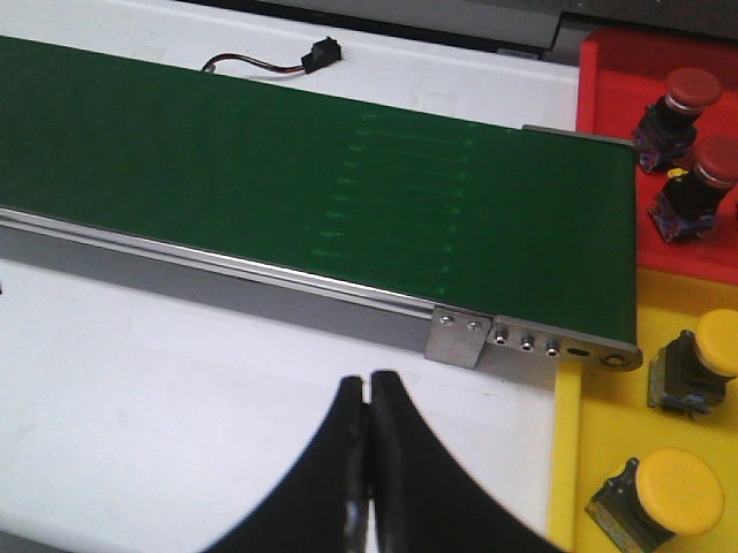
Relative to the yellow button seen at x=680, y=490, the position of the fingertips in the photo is higher.
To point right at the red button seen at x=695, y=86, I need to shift 8.9 inches right and 1.8 inches up.
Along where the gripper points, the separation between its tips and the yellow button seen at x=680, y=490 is 4.3 inches.
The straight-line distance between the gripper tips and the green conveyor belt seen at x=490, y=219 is 9.9 inches.
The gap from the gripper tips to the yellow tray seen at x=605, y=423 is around 11.1 inches.
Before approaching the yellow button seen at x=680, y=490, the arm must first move 5.4 inches right and 4.5 inches down.
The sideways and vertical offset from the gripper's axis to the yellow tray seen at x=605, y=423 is 5.6 inches right and 5.7 inches down.
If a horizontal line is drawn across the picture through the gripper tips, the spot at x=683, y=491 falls below it.
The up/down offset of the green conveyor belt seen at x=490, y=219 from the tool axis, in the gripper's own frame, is 1.0 inches down.
